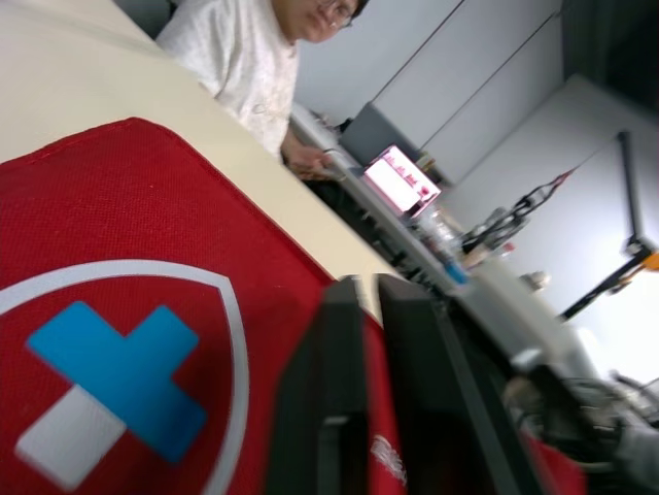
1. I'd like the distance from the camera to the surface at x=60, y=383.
It's 0.090 m away.
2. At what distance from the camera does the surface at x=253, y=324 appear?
The depth is 0.117 m.
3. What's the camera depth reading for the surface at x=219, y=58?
Estimated at 0.883 m.
